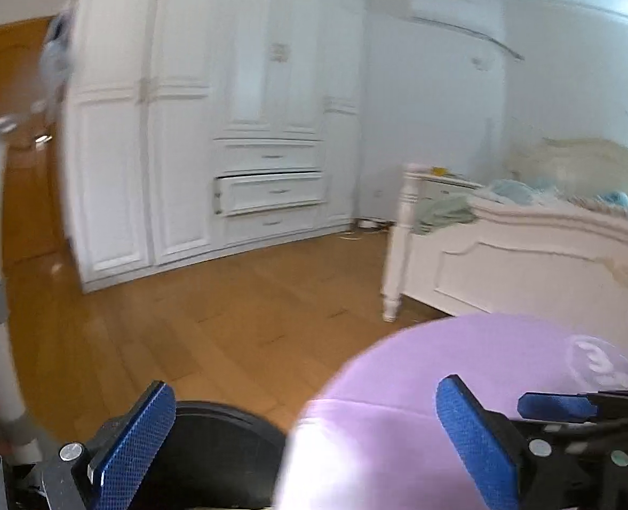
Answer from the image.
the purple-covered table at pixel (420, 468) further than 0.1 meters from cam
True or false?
true
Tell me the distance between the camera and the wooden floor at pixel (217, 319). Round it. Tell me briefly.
1.4 meters or so.
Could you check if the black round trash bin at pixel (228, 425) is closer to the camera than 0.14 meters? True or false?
false
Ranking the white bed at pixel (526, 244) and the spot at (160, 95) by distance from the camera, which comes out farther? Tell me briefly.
Probably the spot at (160, 95).
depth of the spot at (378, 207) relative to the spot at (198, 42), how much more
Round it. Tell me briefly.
Approximately 1.4 meters.
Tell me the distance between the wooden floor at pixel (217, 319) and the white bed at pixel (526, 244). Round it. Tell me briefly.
Straight line: 1.3 meters.
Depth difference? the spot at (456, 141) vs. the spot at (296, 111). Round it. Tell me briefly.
About 0.5 meters further away.
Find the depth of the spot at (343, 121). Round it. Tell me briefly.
The depth is 2.5 meters.
